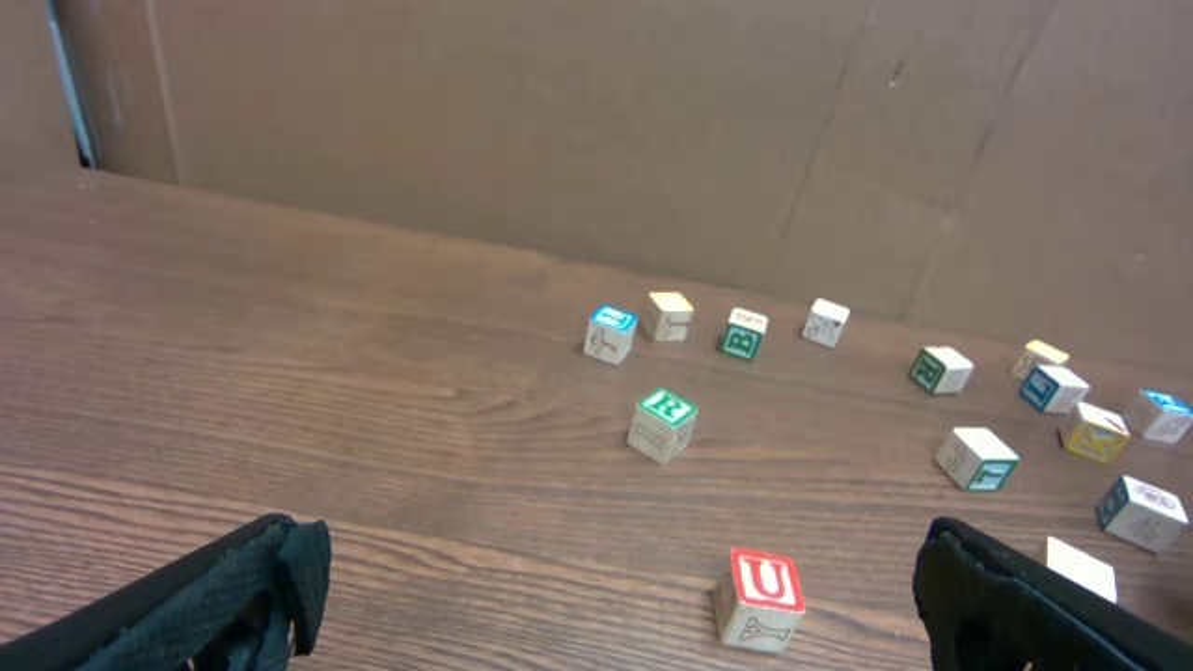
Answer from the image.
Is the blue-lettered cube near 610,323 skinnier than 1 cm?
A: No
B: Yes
A
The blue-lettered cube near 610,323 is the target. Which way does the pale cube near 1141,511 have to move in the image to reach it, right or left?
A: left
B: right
A
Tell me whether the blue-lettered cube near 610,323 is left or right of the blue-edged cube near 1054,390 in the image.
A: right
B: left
B
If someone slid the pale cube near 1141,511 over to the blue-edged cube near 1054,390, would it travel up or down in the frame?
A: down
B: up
B
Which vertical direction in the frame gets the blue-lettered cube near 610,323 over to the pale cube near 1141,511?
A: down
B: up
A
